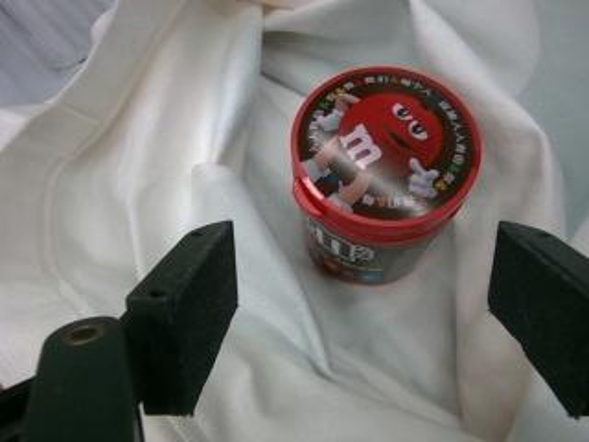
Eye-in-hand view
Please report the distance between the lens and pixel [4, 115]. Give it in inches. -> approximately 6.3 in
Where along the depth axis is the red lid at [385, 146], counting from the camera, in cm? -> approximately 12.7 cm
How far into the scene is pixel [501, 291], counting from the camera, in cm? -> approximately 8.3 cm
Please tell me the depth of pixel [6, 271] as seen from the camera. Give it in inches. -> approximately 6.9 in
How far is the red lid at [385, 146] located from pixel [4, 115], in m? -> approximately 0.144 m
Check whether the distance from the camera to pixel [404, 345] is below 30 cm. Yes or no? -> yes
